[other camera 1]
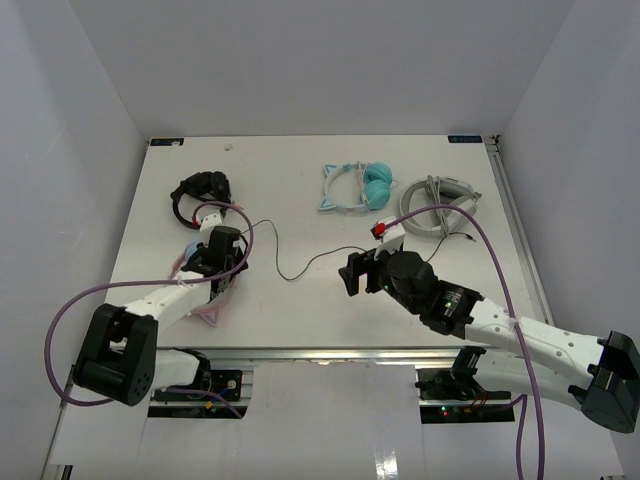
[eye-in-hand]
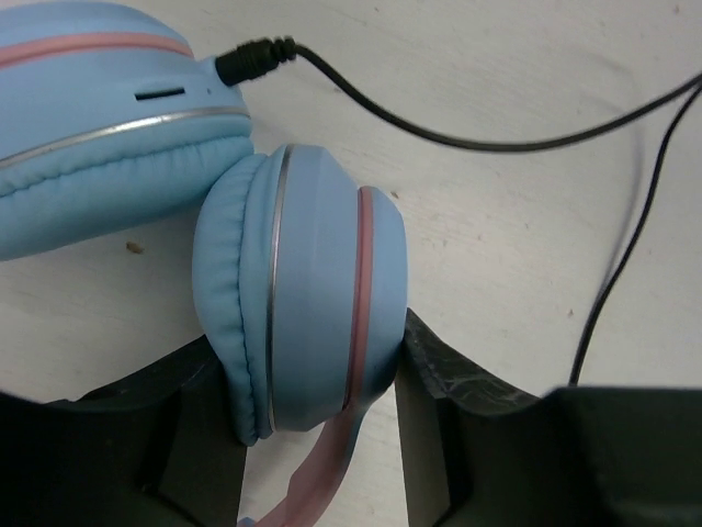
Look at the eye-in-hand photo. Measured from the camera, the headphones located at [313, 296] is 10 cm away.
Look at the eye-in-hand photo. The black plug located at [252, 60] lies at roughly 11 cm from the camera.
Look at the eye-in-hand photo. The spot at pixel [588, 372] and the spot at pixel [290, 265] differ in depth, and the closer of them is the spot at pixel [290, 265].
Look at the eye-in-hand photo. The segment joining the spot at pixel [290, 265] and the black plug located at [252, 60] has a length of 5 cm.
